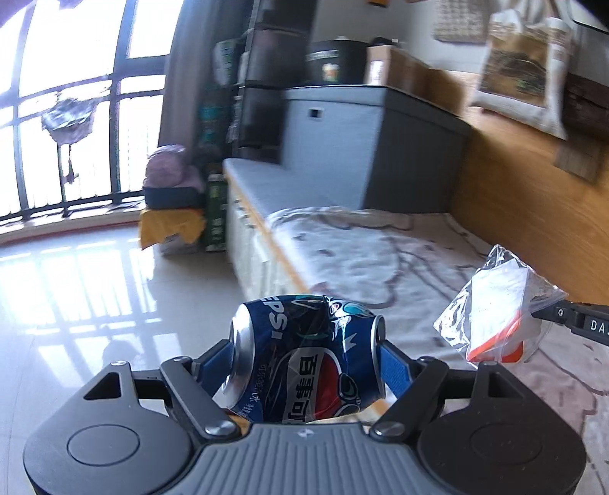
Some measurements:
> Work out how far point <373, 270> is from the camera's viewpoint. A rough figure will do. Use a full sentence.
From the viewpoint of this photo, point <373, 270> is 52 centimetres away.
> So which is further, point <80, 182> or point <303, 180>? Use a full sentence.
When point <80, 182> and point <303, 180> are compared by camera distance, the farther is point <80, 182>.
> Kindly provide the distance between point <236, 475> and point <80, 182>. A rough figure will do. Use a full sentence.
The 3D distance between point <236, 475> and point <80, 182> comes to 227 centimetres.
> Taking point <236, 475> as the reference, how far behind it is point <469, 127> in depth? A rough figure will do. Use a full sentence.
The depth gap between point <236, 475> and the farther point <469, 127> is 69 centimetres.
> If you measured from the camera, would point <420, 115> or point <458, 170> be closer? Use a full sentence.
Between point <420, 115> and point <458, 170>, the lens is nearest to point <420, 115>.
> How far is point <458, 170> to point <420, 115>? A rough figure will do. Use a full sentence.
The 3D distance between point <458, 170> and point <420, 115> comes to 27 centimetres.
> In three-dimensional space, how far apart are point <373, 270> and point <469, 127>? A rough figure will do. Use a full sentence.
The distance of point <373, 270> from point <469, 127> is about 61 centimetres.
